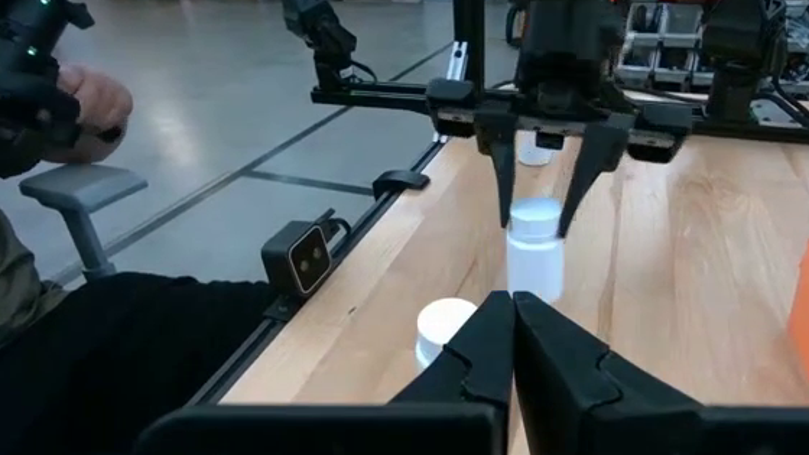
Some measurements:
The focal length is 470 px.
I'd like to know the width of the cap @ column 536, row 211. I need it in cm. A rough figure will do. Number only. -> 3
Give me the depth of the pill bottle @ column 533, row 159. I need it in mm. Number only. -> 554
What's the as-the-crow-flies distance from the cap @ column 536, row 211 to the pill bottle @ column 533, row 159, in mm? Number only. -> 256
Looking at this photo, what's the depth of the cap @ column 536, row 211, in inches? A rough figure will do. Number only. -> 12
